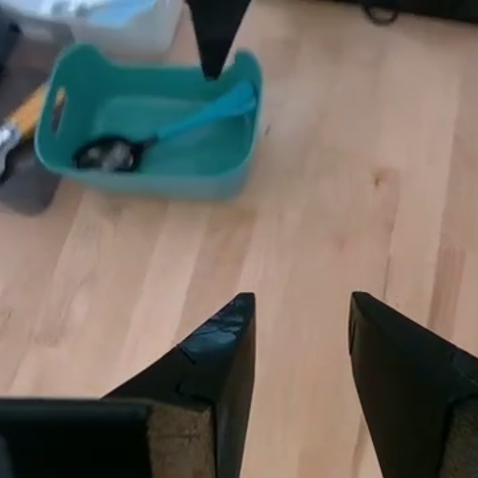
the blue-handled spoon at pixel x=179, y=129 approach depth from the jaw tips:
37 centimeters
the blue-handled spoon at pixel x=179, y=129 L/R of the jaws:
Left
